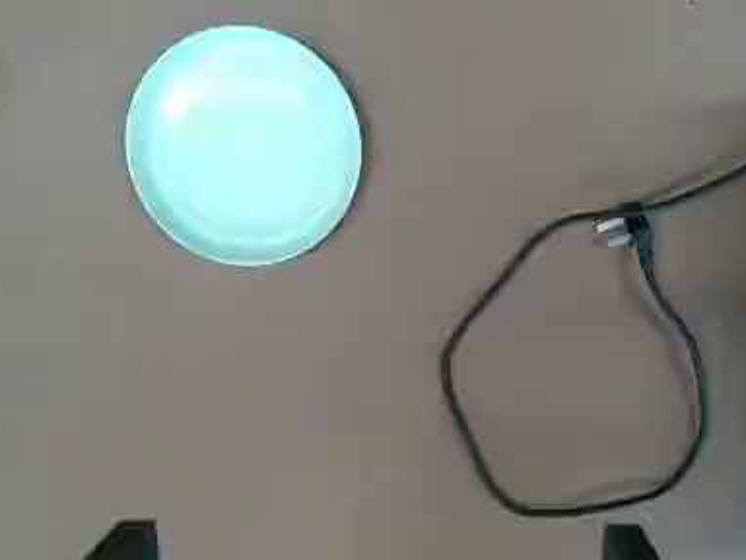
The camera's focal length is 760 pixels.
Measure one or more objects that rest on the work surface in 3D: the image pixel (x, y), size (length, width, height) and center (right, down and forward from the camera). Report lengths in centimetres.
1. light turquoise plate: [243, 146]; [18.0, 18.0, 1.6]; [-10.1, -10.3, 60.8] cm

